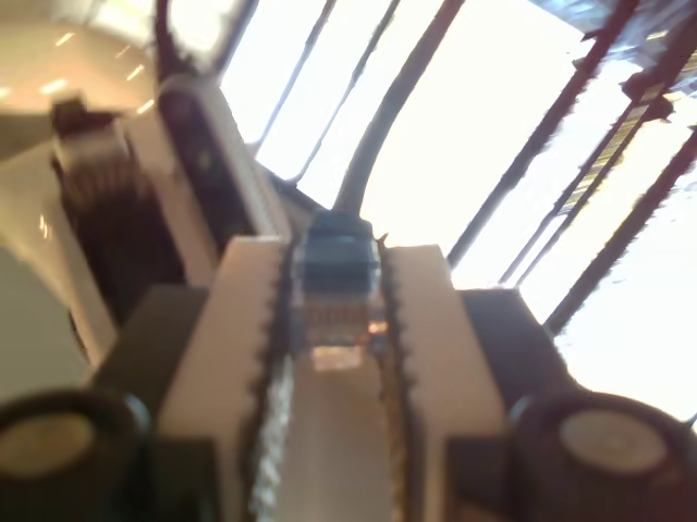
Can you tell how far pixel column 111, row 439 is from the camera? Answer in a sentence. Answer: From where the picture was taken, pixel column 111, row 439 is about 0.07m away.
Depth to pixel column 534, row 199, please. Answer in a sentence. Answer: The camera's distance to pixel column 534, row 199 comes out to 2.62m.
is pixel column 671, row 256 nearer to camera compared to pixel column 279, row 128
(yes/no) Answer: Yes
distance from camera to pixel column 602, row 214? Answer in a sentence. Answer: Pixel column 602, row 214 appears at a camera distance of 2.58m.
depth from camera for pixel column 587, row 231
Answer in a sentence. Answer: The distance from the camera to pixel column 587, row 231 is 2.61m.
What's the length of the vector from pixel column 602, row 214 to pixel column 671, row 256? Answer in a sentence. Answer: The distance from pixel column 602, row 214 to pixel column 671, row 256 is 0.31m.
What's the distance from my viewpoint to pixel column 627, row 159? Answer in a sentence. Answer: The distance between the lens and pixel column 627, row 159 is 2.50m.
